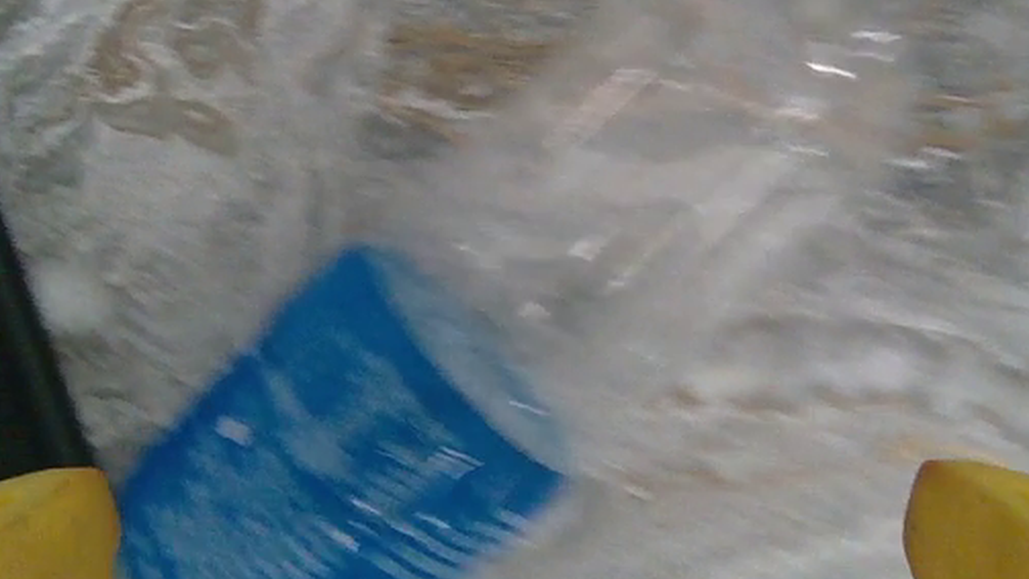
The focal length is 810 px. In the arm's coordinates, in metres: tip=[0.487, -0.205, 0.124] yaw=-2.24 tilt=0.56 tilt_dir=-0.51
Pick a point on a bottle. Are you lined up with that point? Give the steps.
Bottle: at (373, 449)
Going straight down, the gripper lands at: (534, 438)
Gap right in the picture ≈ -0.026 m
Gap up in the picture ≈ 0.000 m
Picture right, in the arm's axes = (cos(yaw), sin(yaw)) = (cos(-2.24), sin(-2.24)) = (-0.620, -0.784)
Picture up, in the arm's axes = (-sin(yaw), cos(yaw)) = (0.784, -0.620)
Move = gap right × picture right + gap up × picture up = -0.026 × (-0.620, -0.784) + 0.000 × (0.784, -0.620) = (0.016, 0.020) m
New position = tip + move = (0.487, -0.205) + (0.016, 0.020) = (0.503, -0.185) m
Distance to move = √(0.016² + 0.020²) = 0.026 m
Lined up (within 0.02 m)? 0.026 ≥ 0.02, so no
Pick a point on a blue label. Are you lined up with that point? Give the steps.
Blue label: at (332, 483)
Going straight down, the gripper lands at: (534, 438)
Gap right in the picture ≈ -0.033 m
Gap up in the picture ≈ -0.006 m
Picture right, in the arm's axes = (cos(yaw), sin(yaw)) = (cos(-2.24), sin(-2.24)) = (-0.620, -0.784)
Picture up, in the arm's axes = (-sin(yaw), cos(yaw)) = (0.784, -0.620)
Move = gap right × picture right + gap up × picture up = -0.033 × (-0.620, -0.784) + (-0.006) × (0.784, -0.620) = (0.016, 0.030) m
New position = tip + move = (0.487, -0.205) + (0.016, 0.030) = (0.503, -0.175) m
Distance to move = √(0.016² + 0.030²) = 0.034 m
Lined up (within 0.02 m)? 0.034 ≥ 0.02, so no
